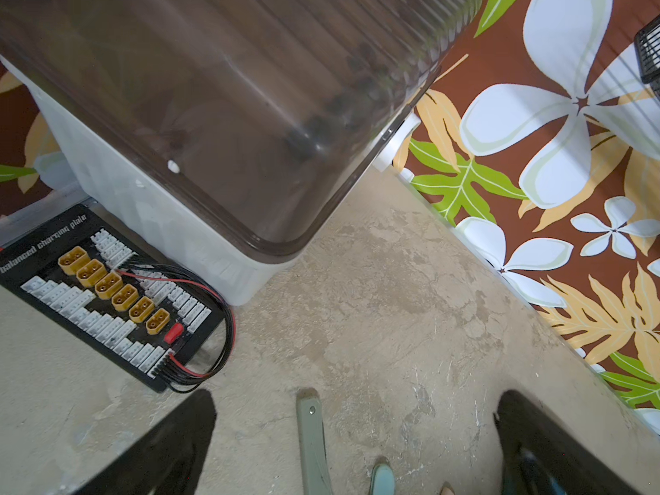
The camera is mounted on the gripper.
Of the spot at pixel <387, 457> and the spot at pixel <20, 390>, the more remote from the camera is the spot at pixel <387, 457>.
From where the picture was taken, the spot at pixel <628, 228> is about 353mm away.
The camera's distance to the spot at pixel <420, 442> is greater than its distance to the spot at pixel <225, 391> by 50mm.
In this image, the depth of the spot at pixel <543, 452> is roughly 70mm.
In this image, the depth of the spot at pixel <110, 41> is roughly 117mm.
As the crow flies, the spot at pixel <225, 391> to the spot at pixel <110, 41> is 227mm.
